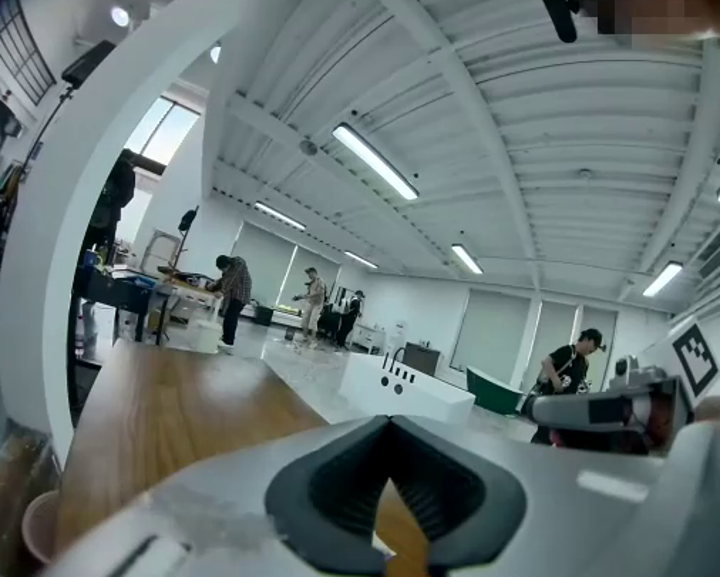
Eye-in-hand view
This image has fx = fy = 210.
Q1. What's the as-the-crow-flies distance from pixel 205,188 to pixel 382,265 in m? Just the number.
A1. 4.31

Q2. Which is nearer in depth, pixel 199,430 or pixel 364,170?
A2. pixel 199,430

Q3. What is the distance between the camera and pixel 244,187 in m? Just the number.
A3. 3.88

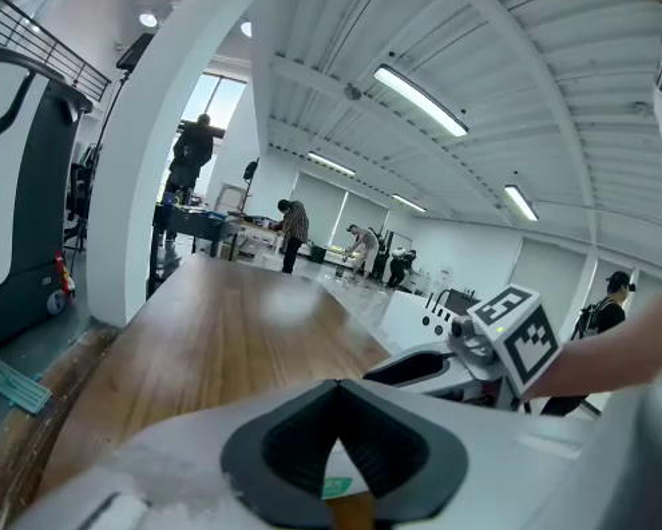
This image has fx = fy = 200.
Q4. What's the as-the-crow-flies distance from pixel 270,141 to pixel 274,356 in m? Just the number.
A4. 5.40

Q5. Which is nearer in depth, pixel 207,295 or pixel 498,305?
A5. pixel 498,305

Q6. What is the distance between the camera and pixel 367,93 in m? Just the number.
A6. 2.12

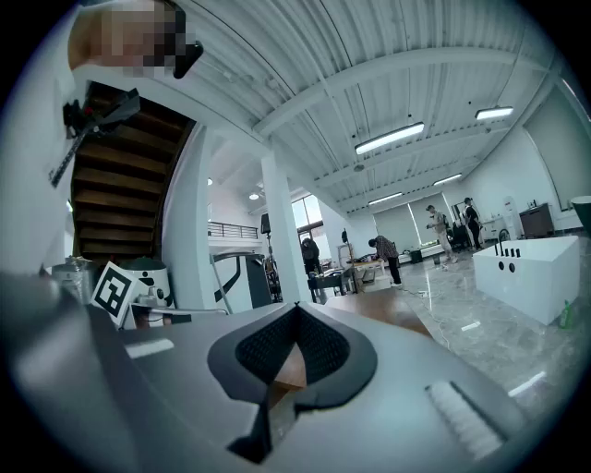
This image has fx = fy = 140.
Q7. What's the as-the-crow-flies distance from pixel 261,123 to pixel 404,232 in m? Just the number.
A7. 5.30

Q8. Which is nearer in depth, pixel 221,236 or pixel 344,167?
A8. pixel 344,167

Q9. What is the distance between the camera and pixel 261,123 in m? Just the number.
A9. 1.42

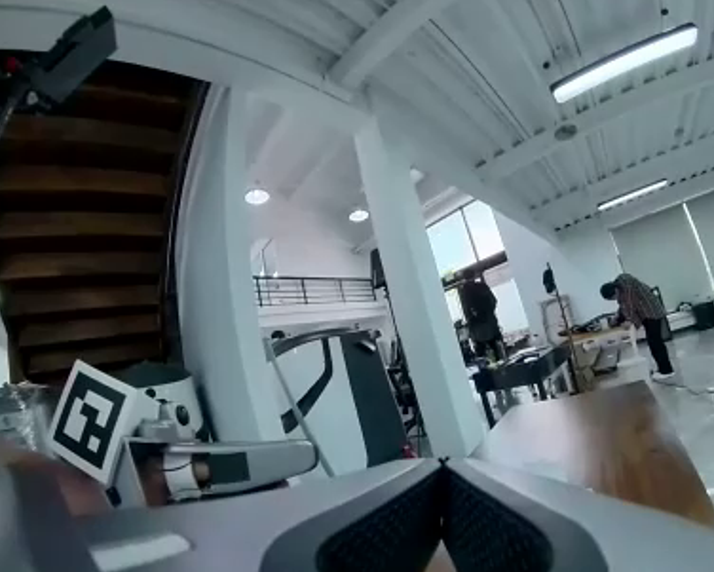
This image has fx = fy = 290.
Q10. What's the as-the-crow-flies distance from pixel 566,464 to pixel 338,228 in m? Just the number.
A10. 8.87

Q11. Which is nearer in depth, pixel 285,143 or pixel 675,179?
A11. pixel 675,179

Q12. What is the distance between the camera and pixel 236,360 in m? Just the number.
A12. 1.10

